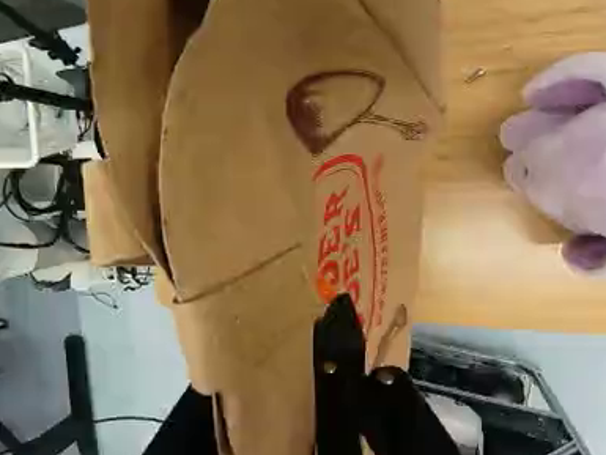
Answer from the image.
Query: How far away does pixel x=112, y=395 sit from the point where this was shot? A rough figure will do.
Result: 165 cm
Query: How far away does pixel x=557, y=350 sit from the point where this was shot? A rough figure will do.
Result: 114 cm
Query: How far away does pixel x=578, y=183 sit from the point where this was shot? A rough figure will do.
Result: 30 cm
